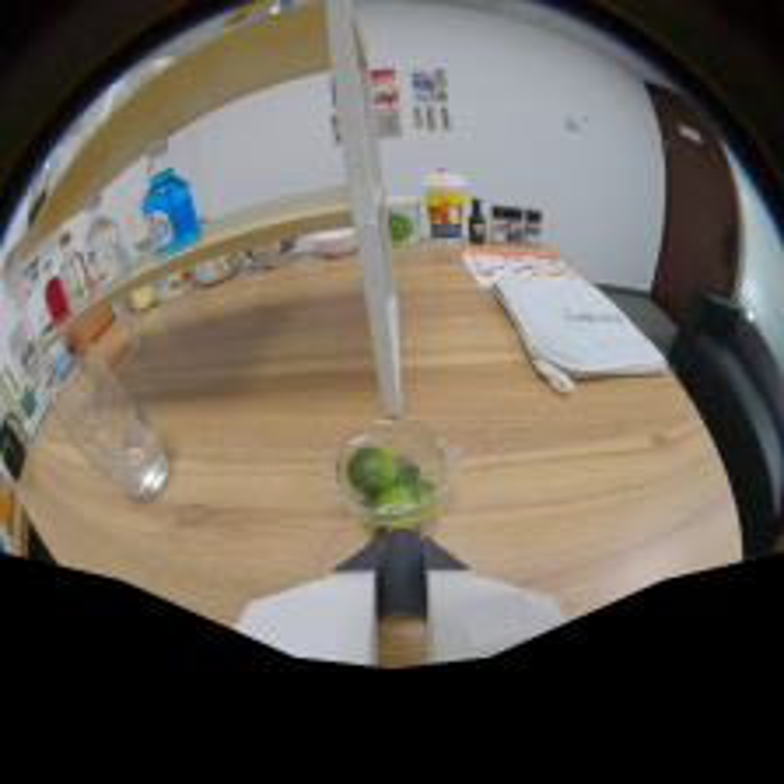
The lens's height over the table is 18.3 centimeters.
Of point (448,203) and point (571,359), point (571,359) is lower.
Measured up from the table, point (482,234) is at 2.3 centimeters.
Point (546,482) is 0.0 centimeters above the table.
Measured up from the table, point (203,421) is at 0.0 centimeters.
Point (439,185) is 12.6 centimeters above the table.
